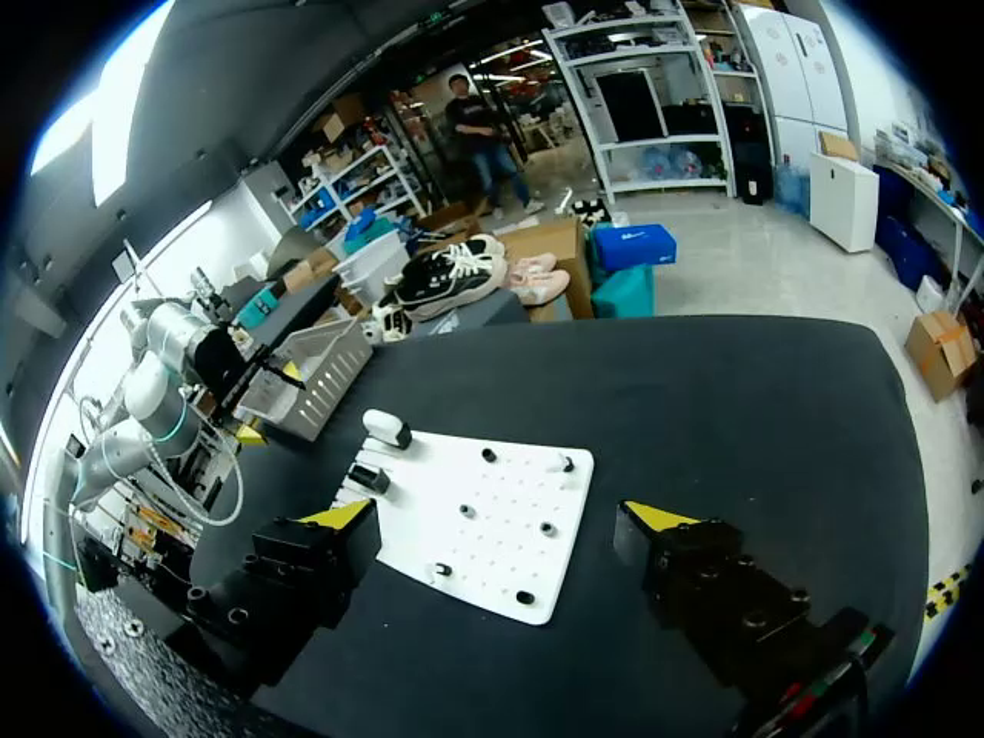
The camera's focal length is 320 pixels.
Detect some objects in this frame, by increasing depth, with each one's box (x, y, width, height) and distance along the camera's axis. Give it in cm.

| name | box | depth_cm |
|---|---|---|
| white pegboard | [335, 430, 258, 194] | 26.9 |
| gray plastic basket | [238, 320, 134, 121] | 50.2 |
| black sneaker | [395, 248, 112, 73] | 77.5 |
| black sneaker | [403, 234, 103, 41] | 83.9 |
| pink shoe | [510, 271, 60, 35] | 88.7 |
| pink shoe | [510, 252, 47, 23] | 97.9 |
| blue box | [595, 224, 81, 48] | 113.0 |
| blue box | [592, 264, 63, 54] | 113.4 |
| cardboard box | [500, 218, 93, 102] | 114.0 |
| white plastic bin | [334, 231, 75, 77] | 164.3 |

